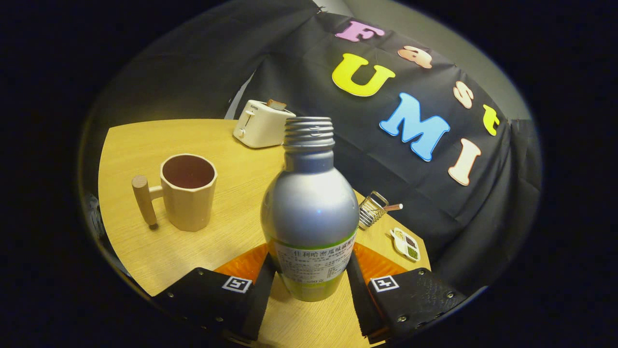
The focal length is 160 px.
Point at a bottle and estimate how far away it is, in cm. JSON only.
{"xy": [310, 203], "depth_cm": 7.5}
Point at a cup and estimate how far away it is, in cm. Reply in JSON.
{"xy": [185, 190], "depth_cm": 14.5}
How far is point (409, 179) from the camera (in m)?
0.671
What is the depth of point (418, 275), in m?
0.063
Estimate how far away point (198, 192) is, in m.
0.159
